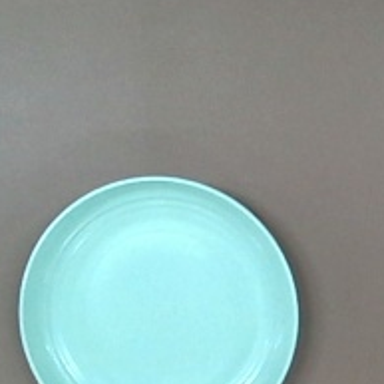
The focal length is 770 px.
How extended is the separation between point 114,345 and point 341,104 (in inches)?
9.48

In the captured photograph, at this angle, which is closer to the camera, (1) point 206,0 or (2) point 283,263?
(2) point 283,263

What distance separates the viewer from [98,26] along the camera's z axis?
22.83 inches

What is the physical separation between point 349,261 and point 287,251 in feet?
0.149

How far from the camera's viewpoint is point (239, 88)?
22.24 inches

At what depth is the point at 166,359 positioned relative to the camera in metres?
0.566

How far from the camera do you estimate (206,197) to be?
549 mm

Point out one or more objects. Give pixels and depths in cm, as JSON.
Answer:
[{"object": "green plate", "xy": [159, 315], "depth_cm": 56.7}]

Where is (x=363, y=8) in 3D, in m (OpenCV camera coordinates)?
(0.121, -0.128, 0.553)

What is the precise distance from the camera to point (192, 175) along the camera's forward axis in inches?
22.41

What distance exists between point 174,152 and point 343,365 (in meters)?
0.199

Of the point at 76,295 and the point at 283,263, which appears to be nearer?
the point at 283,263

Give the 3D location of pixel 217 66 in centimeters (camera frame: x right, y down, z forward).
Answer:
(2.0, -8.7, 56.7)

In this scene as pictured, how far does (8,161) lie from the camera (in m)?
0.589

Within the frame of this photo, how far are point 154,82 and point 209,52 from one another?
45 millimetres

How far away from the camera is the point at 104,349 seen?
0.572 m

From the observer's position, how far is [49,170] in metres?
0.585
